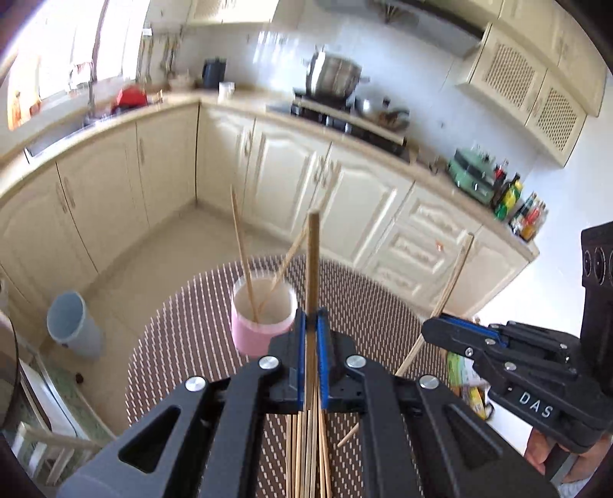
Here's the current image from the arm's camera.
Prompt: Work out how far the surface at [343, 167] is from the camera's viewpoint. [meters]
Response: 1.029

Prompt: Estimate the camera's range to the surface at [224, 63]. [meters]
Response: 1.160

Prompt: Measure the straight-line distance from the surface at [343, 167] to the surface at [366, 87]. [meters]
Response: 0.702

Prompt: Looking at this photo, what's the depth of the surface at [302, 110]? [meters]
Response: 1.112

